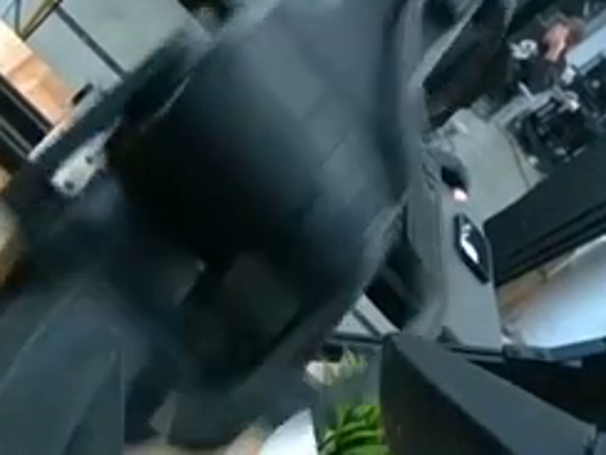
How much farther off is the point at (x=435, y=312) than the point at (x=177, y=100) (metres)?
0.815 metres
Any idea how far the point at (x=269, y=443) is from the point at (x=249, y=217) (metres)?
0.507 metres
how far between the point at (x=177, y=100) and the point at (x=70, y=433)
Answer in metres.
0.121 metres
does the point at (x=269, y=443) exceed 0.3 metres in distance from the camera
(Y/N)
Y
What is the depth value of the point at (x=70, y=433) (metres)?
0.071 metres
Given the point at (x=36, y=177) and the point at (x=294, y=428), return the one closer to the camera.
the point at (x=36, y=177)
